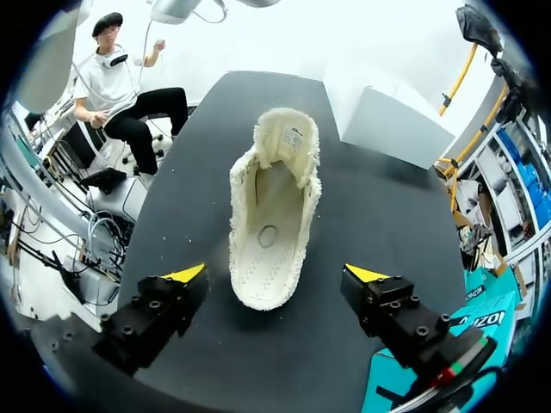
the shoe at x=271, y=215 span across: 3 in
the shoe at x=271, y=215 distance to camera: 9 in
